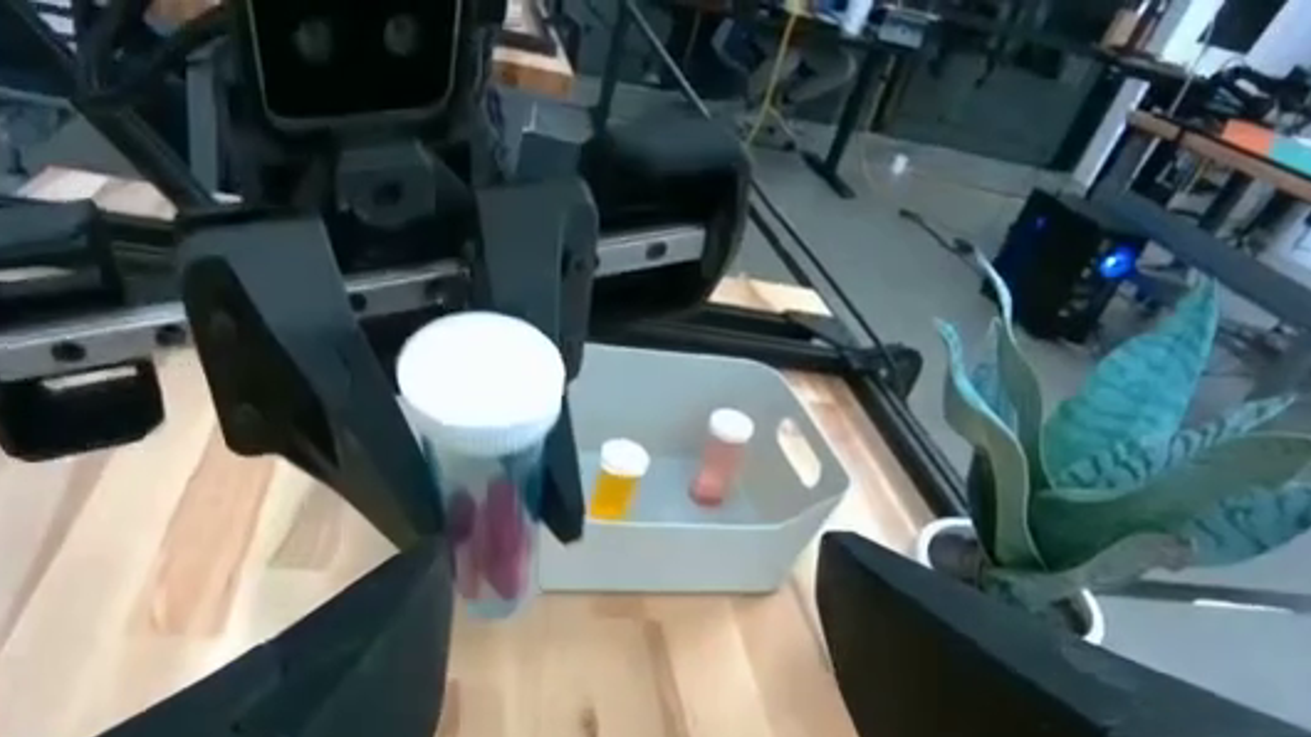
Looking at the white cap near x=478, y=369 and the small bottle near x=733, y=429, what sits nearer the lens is the white cap.
